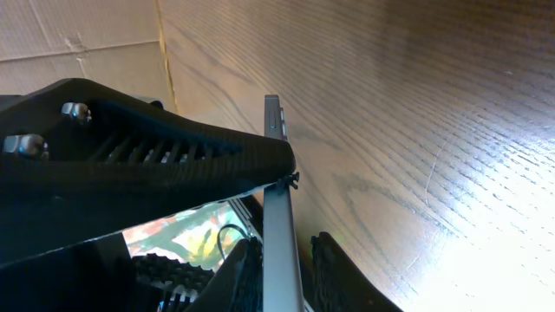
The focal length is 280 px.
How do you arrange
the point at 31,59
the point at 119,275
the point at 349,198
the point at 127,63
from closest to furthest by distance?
the point at 119,275 < the point at 349,198 < the point at 31,59 < the point at 127,63

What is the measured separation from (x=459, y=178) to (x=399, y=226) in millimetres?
66

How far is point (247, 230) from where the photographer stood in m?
0.46

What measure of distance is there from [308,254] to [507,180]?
122 mm

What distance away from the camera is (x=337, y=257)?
7.6 centimetres

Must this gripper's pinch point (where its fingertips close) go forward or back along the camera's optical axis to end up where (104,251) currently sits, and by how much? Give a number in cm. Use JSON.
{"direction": "forward", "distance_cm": 1.9}

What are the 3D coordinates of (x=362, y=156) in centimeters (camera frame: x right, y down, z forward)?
(6.8, 0.1, 22.0)

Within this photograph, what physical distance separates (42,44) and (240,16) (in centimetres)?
48.1

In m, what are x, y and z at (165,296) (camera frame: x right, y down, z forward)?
(-0.051, 0.066, 0.129)

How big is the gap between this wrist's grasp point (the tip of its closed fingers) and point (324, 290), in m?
0.03

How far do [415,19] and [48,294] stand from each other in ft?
0.65

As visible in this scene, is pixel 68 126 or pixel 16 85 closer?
pixel 68 126

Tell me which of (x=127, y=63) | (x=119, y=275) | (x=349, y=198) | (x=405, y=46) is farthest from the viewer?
(x=127, y=63)

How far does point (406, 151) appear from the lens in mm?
184

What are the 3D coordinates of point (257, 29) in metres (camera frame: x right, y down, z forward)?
(-0.019, -0.130, 0.293)

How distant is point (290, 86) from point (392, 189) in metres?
0.14

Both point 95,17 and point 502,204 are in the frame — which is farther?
point 95,17

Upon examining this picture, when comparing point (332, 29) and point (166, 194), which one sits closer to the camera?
point (166, 194)

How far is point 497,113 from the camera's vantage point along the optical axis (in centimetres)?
13.3

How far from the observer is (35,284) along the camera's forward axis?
0.08m

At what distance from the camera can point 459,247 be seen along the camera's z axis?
173 mm

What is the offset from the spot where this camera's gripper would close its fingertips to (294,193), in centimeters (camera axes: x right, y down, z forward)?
(2.4, 1.2, 24.3)

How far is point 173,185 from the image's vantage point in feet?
0.21

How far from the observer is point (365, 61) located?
18.9 cm

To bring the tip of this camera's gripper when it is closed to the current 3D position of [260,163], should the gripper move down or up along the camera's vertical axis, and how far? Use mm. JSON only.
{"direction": "up", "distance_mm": 33}

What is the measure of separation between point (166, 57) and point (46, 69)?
0.24 m

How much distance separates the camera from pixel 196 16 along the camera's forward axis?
1.412 feet
